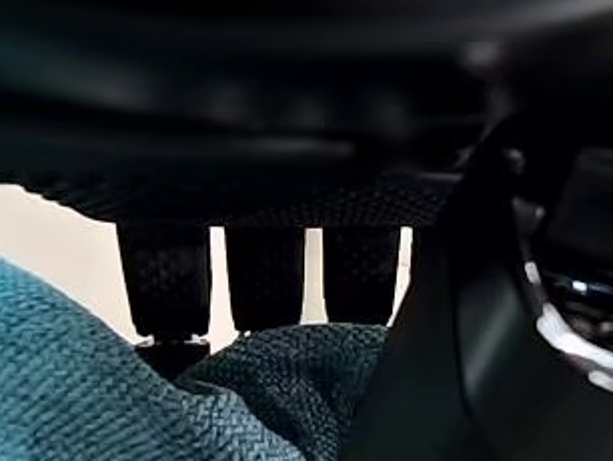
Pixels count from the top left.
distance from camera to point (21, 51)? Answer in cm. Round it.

6

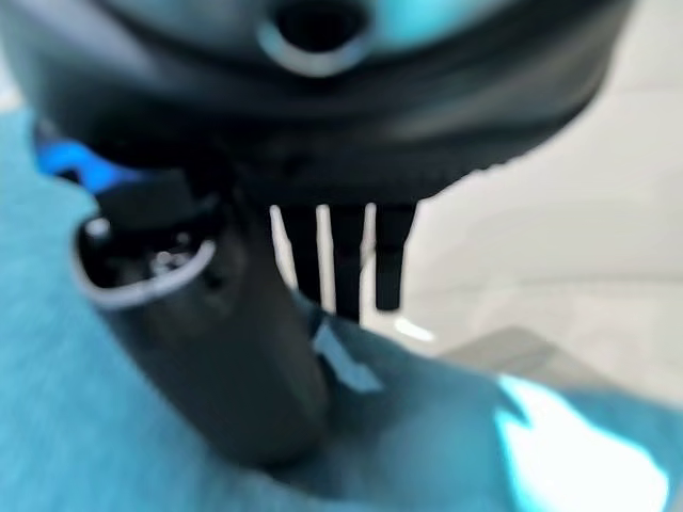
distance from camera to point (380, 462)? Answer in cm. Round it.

10

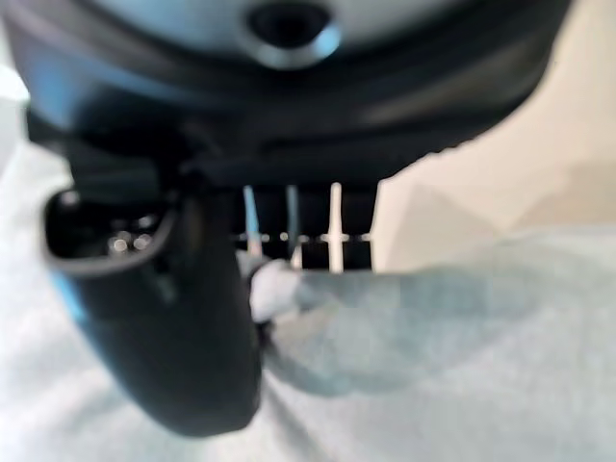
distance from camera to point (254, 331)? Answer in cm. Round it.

10

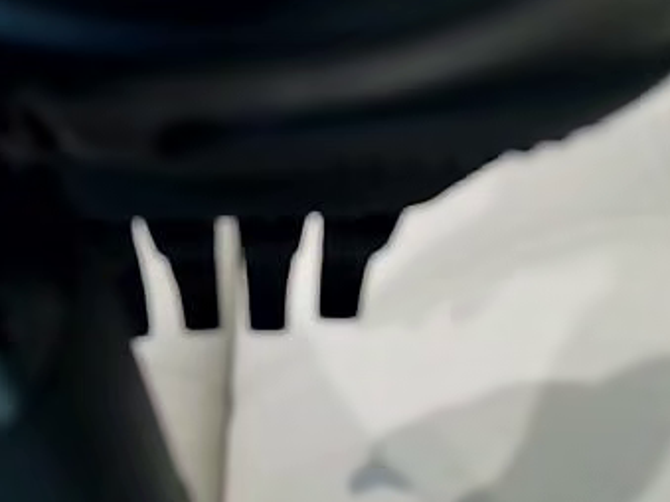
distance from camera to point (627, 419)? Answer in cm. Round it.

21

